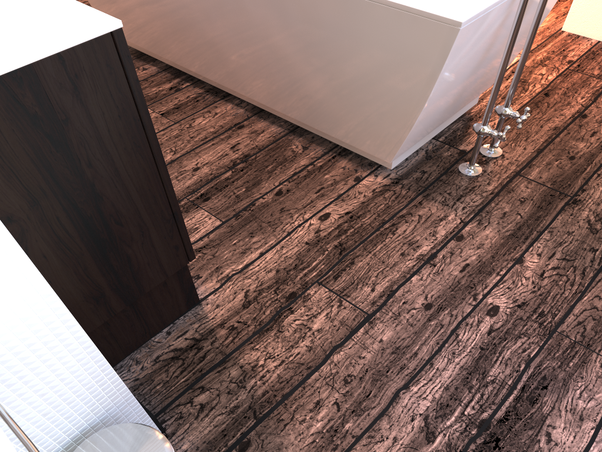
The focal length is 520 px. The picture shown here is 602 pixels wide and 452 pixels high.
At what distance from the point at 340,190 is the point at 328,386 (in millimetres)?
784

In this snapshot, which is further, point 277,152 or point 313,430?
point 277,152

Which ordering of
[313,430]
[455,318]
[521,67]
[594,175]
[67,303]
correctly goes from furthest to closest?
1. [594,175]
2. [521,67]
3. [455,318]
4. [313,430]
5. [67,303]

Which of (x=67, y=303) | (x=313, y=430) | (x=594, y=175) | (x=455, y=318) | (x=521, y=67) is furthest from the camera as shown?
(x=594, y=175)

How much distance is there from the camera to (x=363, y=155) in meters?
2.01

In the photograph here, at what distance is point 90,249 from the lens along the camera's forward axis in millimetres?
1115

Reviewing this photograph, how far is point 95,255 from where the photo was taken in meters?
1.14

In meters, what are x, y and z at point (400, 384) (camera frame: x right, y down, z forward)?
(0.27, 0.37, 1.40)

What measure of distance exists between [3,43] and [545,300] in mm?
1492

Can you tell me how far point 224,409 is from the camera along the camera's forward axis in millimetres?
1363

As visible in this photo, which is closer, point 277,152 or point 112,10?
point 277,152

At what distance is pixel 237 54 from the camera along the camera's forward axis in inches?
80.3

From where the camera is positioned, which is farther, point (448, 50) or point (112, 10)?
point (112, 10)

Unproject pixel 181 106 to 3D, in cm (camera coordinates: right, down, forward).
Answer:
(-54, -63, 234)

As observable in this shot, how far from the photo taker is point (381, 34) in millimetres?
1511

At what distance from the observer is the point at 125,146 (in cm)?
103

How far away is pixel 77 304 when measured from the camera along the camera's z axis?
118 centimetres

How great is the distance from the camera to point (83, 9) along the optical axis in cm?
93

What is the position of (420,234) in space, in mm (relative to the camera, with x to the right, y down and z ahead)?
(401, -42, 1756)

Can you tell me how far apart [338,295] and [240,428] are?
1.61 feet

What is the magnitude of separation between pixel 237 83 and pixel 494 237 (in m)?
1.21

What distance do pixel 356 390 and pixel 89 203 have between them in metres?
0.81

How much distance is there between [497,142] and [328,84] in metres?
0.62
